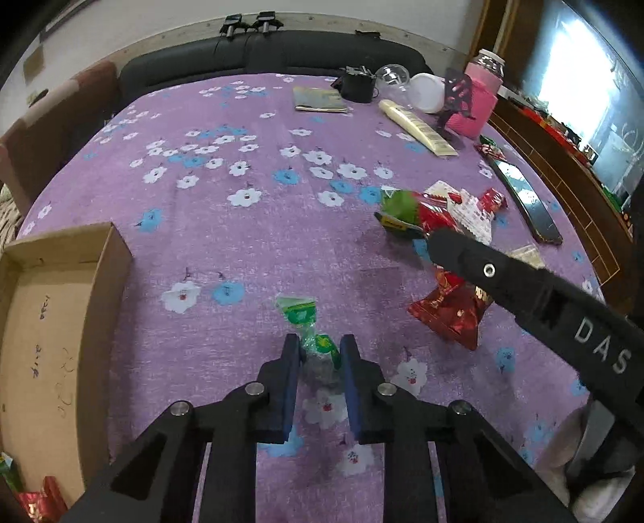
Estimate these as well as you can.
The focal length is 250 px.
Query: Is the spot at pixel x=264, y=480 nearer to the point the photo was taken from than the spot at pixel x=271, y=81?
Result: yes
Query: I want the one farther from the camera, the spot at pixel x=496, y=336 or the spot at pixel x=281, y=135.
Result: spot at pixel x=281, y=135
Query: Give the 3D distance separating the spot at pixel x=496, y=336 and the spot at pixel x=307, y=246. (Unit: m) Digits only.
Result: 0.155
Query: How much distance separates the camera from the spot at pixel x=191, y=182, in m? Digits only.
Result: 0.190
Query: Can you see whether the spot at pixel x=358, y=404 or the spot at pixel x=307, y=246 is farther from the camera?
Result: spot at pixel x=307, y=246
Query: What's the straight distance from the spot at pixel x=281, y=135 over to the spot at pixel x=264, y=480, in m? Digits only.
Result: 0.303
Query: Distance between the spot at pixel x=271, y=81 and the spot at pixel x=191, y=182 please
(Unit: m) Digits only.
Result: 0.349
